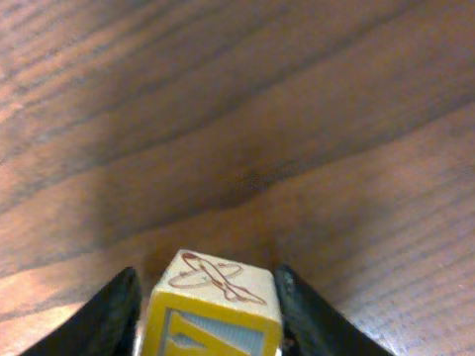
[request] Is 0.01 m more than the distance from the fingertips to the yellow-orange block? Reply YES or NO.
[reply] NO.
